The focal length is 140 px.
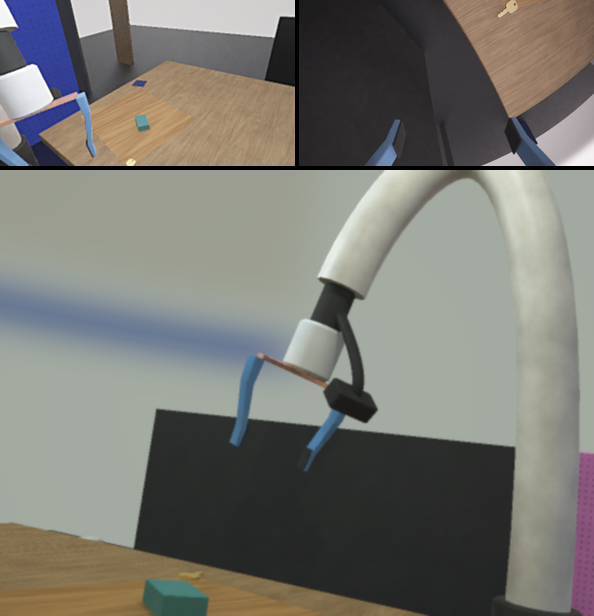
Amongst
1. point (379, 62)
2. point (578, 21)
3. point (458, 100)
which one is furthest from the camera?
point (458, 100)

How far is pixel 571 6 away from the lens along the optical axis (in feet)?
0.645

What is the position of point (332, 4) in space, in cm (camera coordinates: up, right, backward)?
(28.3, -40.7, -34.5)

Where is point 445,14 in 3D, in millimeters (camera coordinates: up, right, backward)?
(484, -7, -926)

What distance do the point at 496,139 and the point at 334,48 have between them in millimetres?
2884

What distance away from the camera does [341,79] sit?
28.2cm

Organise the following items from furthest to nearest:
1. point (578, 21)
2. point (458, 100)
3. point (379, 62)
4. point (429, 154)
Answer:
point (458, 100) → point (379, 62) → point (429, 154) → point (578, 21)

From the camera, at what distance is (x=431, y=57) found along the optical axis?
1.141 meters

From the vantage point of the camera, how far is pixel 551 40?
250 millimetres

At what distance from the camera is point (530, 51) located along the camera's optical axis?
259 millimetres

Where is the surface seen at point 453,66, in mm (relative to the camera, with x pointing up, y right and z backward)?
(145, 64, -1240)

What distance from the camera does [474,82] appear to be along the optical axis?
55.84 inches

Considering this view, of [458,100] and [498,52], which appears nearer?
[498,52]

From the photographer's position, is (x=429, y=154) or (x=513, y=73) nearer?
(x=513, y=73)

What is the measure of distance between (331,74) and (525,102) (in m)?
0.527

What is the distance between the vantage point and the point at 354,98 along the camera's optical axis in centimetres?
29.8

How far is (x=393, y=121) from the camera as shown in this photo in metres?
0.384

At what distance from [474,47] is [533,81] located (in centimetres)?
21.1

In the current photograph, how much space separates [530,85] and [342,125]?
455mm

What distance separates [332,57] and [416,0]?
0.728 m

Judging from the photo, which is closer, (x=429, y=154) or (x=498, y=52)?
(x=498, y=52)

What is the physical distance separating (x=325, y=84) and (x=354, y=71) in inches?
4.52

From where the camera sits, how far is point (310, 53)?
21.6 cm
